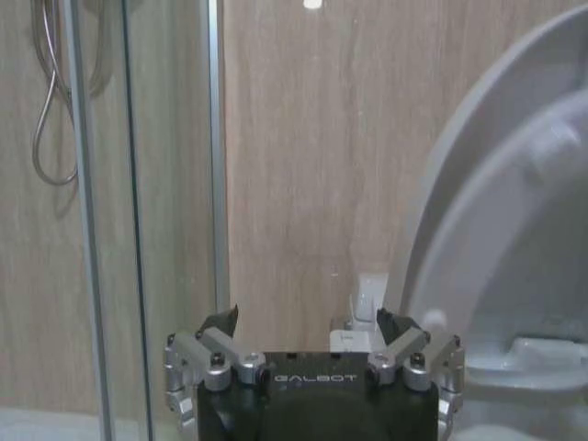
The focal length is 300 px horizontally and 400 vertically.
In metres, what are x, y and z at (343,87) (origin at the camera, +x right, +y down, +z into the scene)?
(0.122, -0.280, 0.813)

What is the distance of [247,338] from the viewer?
93.1cm

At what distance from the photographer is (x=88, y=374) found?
955 mm

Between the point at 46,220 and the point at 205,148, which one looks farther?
the point at 46,220

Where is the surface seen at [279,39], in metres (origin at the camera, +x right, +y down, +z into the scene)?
(-0.051, -0.381, 0.816)

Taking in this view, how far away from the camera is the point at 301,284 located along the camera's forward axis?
0.90m

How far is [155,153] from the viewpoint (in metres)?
0.84

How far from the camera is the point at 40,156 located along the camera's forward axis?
0.91 m

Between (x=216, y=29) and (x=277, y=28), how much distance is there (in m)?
0.16

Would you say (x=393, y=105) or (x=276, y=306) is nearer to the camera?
(x=393, y=105)

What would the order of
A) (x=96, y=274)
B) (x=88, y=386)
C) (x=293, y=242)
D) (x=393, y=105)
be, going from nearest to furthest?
(x=96, y=274) < (x=393, y=105) < (x=293, y=242) < (x=88, y=386)

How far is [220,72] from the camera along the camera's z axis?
2.657 ft

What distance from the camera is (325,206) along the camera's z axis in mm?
862

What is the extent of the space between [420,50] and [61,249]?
1.15m

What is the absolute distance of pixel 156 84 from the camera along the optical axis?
2.667 feet

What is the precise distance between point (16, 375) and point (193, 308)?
67.4 cm

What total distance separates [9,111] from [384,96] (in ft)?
3.65
